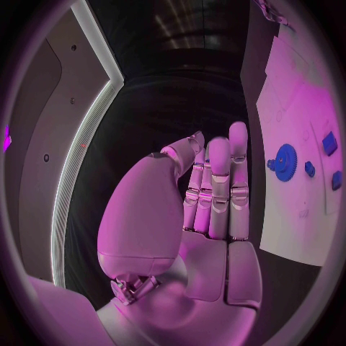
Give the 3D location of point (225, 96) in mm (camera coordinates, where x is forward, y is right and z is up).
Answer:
(705, 468, 558)

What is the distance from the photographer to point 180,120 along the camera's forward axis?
72.7cm

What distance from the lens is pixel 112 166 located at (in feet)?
2.537

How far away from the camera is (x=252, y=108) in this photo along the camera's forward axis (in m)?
0.289

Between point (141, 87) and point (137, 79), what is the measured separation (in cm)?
35.1

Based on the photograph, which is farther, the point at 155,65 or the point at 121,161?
the point at 155,65

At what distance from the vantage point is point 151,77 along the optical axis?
1101 millimetres

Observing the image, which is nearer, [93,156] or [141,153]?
[141,153]

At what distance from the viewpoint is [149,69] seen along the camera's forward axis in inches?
44.22

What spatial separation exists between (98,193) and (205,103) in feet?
3.743

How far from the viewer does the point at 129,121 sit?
89.4cm

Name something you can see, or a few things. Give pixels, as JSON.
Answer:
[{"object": "blue gear", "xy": [285, 157]}]

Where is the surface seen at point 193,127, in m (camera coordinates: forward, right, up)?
(0.676, 0.145, 0.265)

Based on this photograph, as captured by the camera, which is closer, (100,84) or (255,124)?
(255,124)

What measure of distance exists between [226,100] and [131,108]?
0.989 meters

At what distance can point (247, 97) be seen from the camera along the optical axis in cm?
33.9

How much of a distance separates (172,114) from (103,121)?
3.394 feet

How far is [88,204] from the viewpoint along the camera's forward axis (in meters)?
0.737
